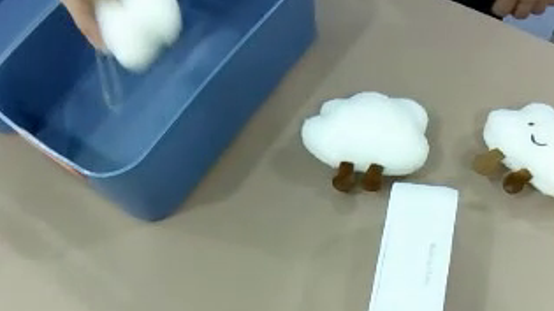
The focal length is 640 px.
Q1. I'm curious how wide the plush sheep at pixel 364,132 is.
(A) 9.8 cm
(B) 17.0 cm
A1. A

